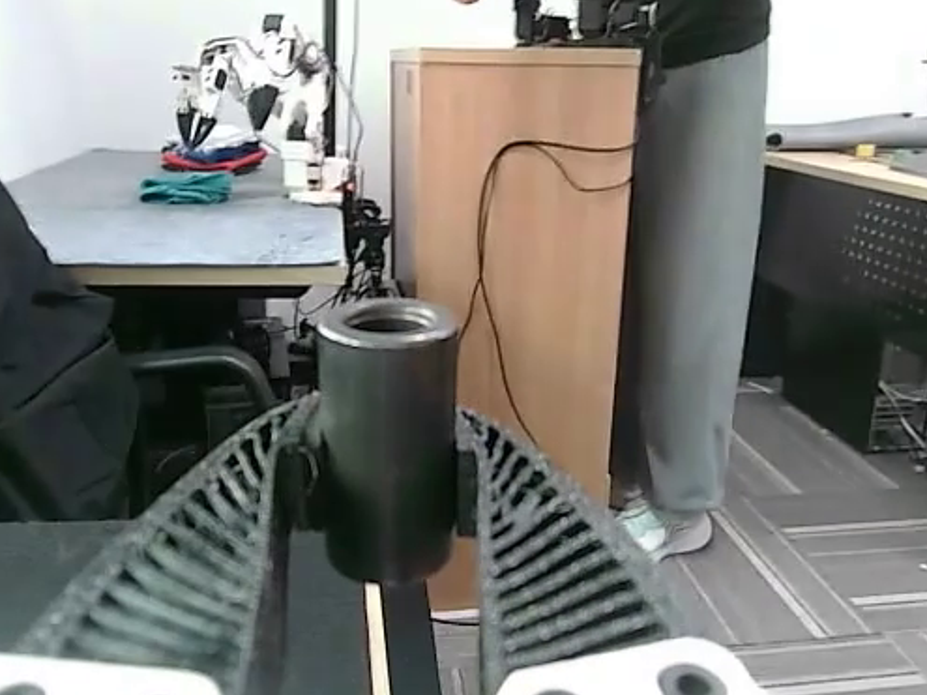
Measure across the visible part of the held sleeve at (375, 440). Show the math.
Physical size ≈ 2.2 cm
Opposite edges: (302, 440), (456, 441)
Size in pixels = √((456 − 302)² + (441 − 440)²) = 154 px
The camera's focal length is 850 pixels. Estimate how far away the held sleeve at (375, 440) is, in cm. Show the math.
Distance = focal length × physical size ÷ size in pixels = 850 × 2.2 ÷ 154 = 12.1 cm
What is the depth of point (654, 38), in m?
1.185
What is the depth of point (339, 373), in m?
0.119
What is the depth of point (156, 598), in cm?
8.9
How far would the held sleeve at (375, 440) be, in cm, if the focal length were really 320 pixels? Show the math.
Distance = focal length × physical size ÷ size in pixels = 320 × 2.2 ÷ 154 = 4.6 cm
